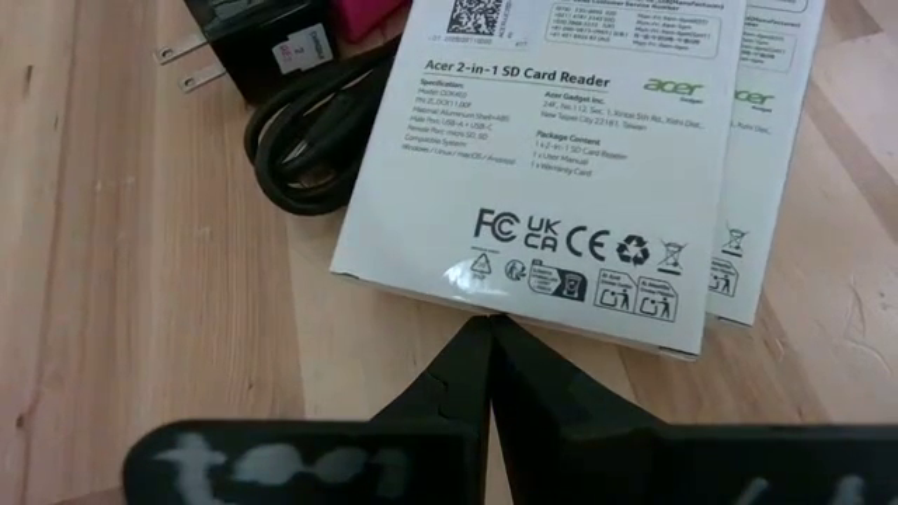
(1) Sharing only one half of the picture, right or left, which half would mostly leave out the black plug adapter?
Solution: right
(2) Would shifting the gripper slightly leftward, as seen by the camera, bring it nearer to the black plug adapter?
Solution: yes
